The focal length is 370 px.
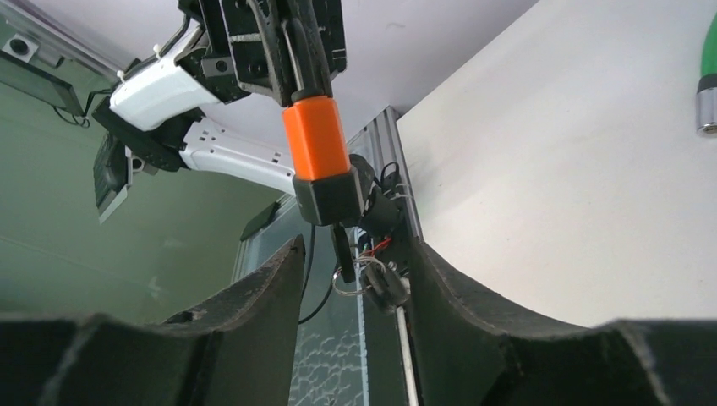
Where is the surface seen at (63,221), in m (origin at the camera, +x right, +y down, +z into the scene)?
(-1.033, 0.062, 1.251)

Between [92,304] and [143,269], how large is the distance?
0.302 metres

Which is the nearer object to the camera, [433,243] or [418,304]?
[418,304]

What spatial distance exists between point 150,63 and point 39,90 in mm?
442

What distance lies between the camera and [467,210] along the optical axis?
484 mm

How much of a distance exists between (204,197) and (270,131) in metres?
0.635

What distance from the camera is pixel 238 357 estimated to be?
0.211 ft

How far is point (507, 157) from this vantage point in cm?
47.7

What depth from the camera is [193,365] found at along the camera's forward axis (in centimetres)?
4.9

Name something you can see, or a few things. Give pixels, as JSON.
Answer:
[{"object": "key", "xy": [343, 246]}]

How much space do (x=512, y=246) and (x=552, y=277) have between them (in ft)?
0.192

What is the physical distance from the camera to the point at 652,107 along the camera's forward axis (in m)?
0.369

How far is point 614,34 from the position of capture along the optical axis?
447mm

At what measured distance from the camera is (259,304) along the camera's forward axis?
0.270ft

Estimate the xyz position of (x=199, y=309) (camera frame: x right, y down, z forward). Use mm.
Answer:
(-36, 23, 80)

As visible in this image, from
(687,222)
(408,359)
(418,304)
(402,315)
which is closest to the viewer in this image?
(418,304)

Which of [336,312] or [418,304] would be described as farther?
[336,312]

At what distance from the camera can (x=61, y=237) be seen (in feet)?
4.223
